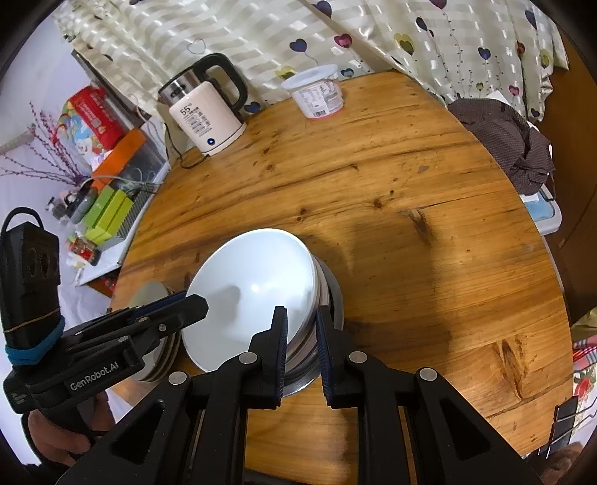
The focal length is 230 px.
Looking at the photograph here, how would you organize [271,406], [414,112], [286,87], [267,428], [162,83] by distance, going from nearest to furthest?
[271,406] < [267,428] < [414,112] < [286,87] < [162,83]

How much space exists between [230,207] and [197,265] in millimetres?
107

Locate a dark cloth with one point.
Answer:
(511,141)

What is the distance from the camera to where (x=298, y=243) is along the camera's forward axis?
151 mm

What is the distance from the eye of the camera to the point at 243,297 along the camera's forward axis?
18.5 cm

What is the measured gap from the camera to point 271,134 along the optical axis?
444 millimetres

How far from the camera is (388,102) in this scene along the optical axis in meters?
0.341

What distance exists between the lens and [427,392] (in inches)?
2.20

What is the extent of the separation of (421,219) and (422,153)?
0.358ft

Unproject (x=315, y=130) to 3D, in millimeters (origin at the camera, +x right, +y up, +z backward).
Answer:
(33, 225, -375)

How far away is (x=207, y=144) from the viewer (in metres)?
0.503

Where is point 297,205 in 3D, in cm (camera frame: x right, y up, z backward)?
(0.0, 6.1, -28.5)

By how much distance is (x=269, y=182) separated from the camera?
340mm

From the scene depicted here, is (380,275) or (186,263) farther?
(186,263)

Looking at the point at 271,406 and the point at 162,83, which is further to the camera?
the point at 162,83

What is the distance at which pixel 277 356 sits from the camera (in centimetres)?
8.1

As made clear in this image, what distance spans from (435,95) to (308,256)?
633 millimetres

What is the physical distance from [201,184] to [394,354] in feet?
1.577
